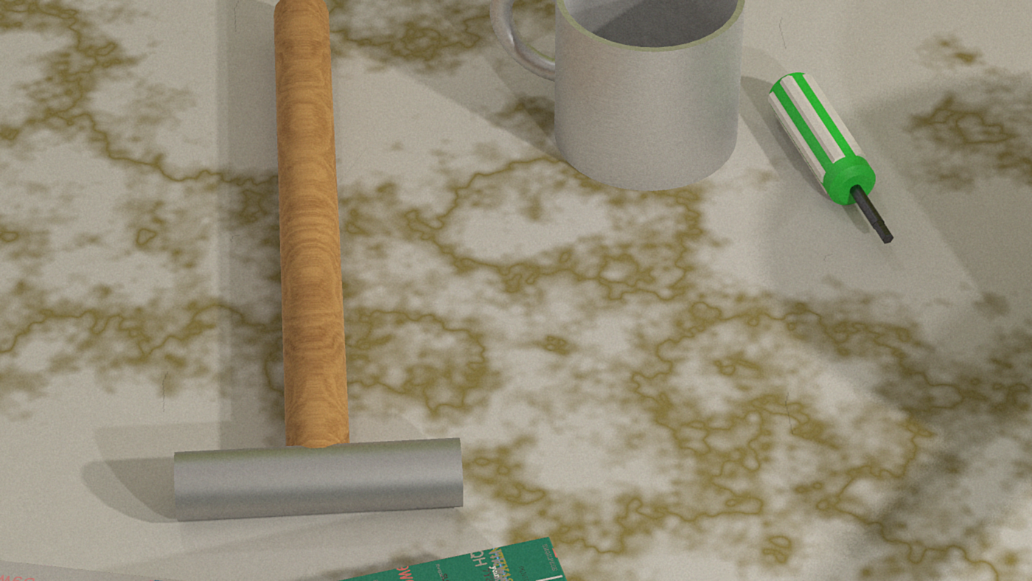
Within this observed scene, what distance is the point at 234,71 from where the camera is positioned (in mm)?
1472

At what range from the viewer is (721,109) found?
1.40 metres

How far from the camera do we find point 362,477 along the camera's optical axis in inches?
49.09

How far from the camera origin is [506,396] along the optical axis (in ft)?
4.31

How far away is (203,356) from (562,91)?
0.655ft

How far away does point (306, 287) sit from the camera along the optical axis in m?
1.32

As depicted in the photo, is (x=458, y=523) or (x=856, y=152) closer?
(x=458, y=523)

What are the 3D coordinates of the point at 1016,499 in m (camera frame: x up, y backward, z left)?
(-0.081, -1.269, -0.195)

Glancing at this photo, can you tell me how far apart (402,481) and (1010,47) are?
0.40 metres

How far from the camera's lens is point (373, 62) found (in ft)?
4.84

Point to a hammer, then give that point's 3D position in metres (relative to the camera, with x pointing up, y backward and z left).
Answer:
(313, 337), at (-0.019, -1.302, 0.081)

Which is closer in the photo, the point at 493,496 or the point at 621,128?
the point at 493,496

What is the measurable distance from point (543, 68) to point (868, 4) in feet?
0.56

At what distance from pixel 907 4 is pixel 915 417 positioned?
0.28 m

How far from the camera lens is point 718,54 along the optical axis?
4.508 feet

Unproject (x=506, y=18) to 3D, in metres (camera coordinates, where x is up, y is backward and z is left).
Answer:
(0.119, -1.434, 0.004)

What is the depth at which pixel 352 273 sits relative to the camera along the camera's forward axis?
4.492 ft

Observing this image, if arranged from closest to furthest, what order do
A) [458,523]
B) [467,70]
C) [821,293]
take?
[458,523] → [821,293] → [467,70]
